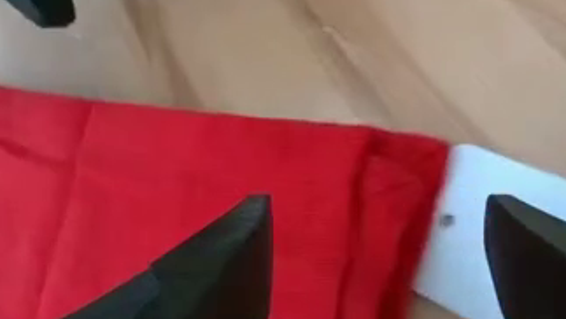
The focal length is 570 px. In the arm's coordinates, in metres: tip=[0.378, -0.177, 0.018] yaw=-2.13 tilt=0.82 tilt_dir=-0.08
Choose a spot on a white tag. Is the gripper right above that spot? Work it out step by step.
White tag: at (470, 256)
Spot straight below the gripper: (423, 245)
Error right in the image ~ 0.011 m
Error up in the image ~ -0.004 m
Image right, in the arm's axes = (cos(yaw), sin(yaw)) = (cos(-2.13), sin(-2.13)) = (-0.531, -0.848)
Image up, in the arm's axes = (-sin(yaw), cos(yaw)) = (0.848, -0.531)
Move = error right * image right + error up * image up = 0.011 * (-0.531, -0.848) + (-0.004) * (0.848, -0.531) = (-0.009, -0.007) m
New position = tip + move = (0.378, -0.177) + (-0.009, -0.007) = (0.369, -0.184) m
Length of the move = sqrt((-0.009)**2 + (-0.007)**2) = 0.011 m
Lined up (within 0.02 m)? 0.011 < 0.02, so yes
